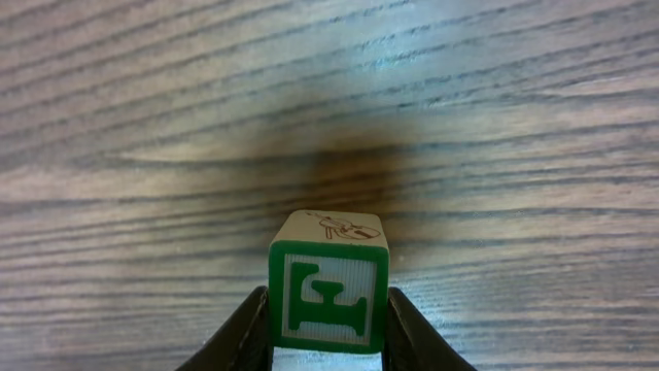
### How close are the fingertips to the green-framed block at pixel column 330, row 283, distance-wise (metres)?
It's 0.017 m.

